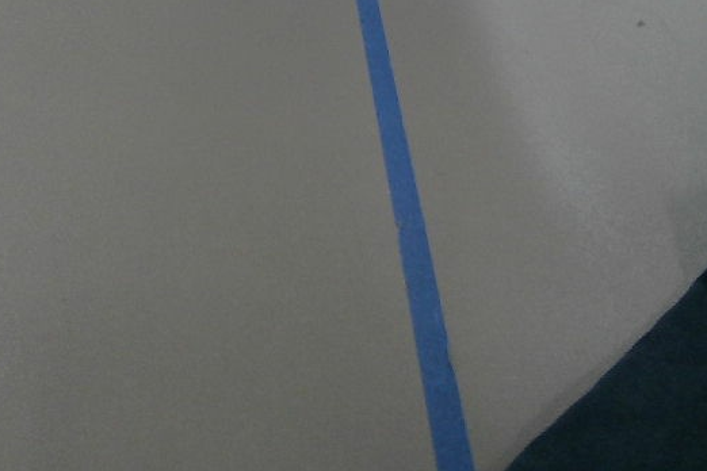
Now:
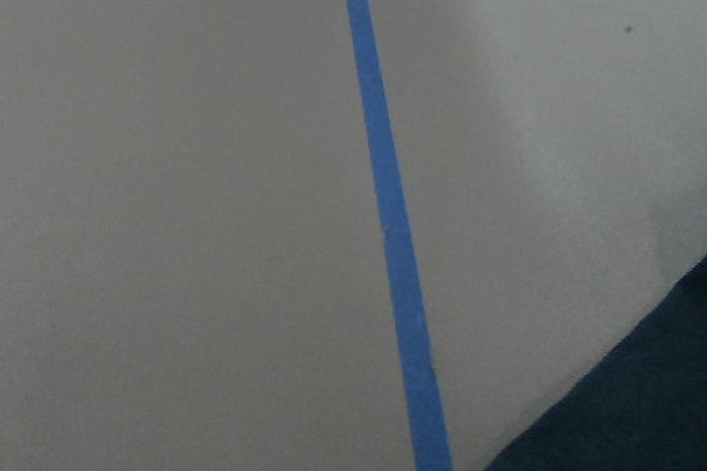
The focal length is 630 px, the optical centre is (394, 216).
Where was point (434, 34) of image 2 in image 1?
[445, 30]
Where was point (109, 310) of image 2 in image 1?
[124, 306]
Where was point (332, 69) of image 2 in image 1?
[344, 66]
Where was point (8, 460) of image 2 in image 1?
[25, 457]
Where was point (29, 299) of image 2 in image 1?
[43, 296]
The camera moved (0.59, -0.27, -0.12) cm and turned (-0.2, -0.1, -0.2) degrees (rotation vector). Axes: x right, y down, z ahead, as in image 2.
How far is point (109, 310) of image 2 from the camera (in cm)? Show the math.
Match in image 1: (124, 306)
Lens distortion: small
Without the rotation = (124, 306) rotated by (0.2, 0.1, 0.2) degrees = (125, 303)
Parallax in x = 125 - 109 = 16 px
Pixels from centre = 125 - 394 = -269 px
Depth = (focal length · move right - pixels from centre · move ahead) / parallax = (630 · 0.59 - (-269) · (-0.12)) / 16 = (371.7 - 32.28) / 16 = 339.42 / 16 = 21.2 cm
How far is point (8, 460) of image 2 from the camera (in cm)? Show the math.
Match in image 1: (25, 457)
Lens distortion: small
Without the rotation = (25, 457) rotated by (0.2, 0.1, 0.2) degrees = (26, 453)
Parallax in x = 26 - 8 = 18 px
Pixels from centre = 26 - 394 = -368 px
Depth = (focal length · move right - pixels from centre · move ahead) / parallax = (630 · 0.59 - (-368) · (-0.12)) / 18 = (371.7 - 44.16) / 18 = 327.54 / 18 = 18.2 cm
